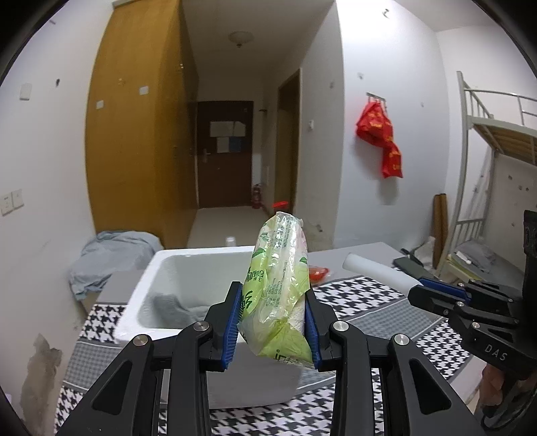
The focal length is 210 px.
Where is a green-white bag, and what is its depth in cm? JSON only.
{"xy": [277, 283], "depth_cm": 9.8}
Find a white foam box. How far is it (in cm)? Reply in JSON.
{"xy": [200, 276], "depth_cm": 28.9}
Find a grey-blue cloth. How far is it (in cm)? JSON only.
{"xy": [112, 252], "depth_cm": 102.0}
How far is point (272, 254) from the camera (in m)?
0.111
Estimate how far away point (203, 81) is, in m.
2.911
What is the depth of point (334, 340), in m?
0.074
